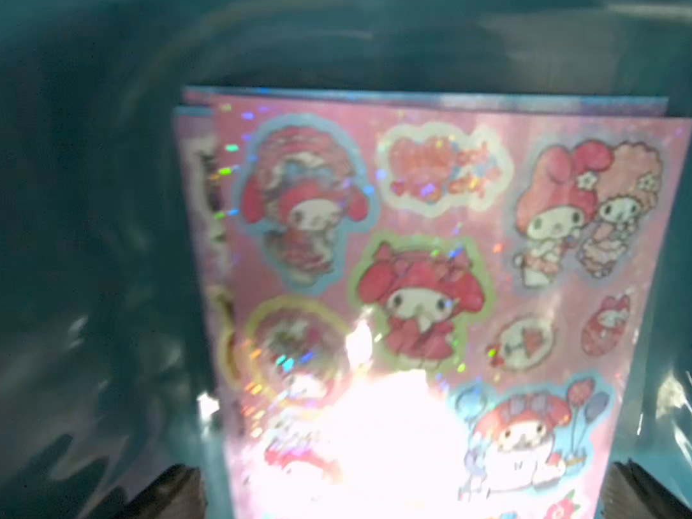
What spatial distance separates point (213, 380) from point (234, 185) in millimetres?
43

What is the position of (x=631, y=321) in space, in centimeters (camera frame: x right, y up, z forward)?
(6.1, -1.2, 8.6)

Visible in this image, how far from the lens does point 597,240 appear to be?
3.16 inches

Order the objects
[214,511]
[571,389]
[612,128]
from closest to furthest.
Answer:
[612,128] → [571,389] → [214,511]

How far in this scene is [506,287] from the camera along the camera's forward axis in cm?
8.5

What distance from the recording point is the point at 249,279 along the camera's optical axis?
8.8 cm

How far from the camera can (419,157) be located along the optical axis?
0.076 meters

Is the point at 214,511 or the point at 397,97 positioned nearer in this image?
the point at 397,97

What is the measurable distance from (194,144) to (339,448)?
6.9cm

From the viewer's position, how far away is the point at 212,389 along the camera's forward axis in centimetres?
10.1

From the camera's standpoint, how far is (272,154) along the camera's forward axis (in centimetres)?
7.8

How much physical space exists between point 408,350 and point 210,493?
6.2 cm

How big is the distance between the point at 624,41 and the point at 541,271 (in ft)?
0.135

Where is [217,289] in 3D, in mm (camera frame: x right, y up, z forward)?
(-25, -5, 90)

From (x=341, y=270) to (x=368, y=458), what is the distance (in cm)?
4.5

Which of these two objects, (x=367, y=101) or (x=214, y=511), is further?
(x=214, y=511)

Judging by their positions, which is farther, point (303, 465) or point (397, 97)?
point (303, 465)

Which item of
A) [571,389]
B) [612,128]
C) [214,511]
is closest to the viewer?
[612,128]

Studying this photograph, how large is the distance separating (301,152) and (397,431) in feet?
0.203

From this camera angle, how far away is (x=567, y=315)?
0.086 meters

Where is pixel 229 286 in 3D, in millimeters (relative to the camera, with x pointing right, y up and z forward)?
(-22, -5, 89)

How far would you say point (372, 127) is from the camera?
74 mm

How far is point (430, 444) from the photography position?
100 mm
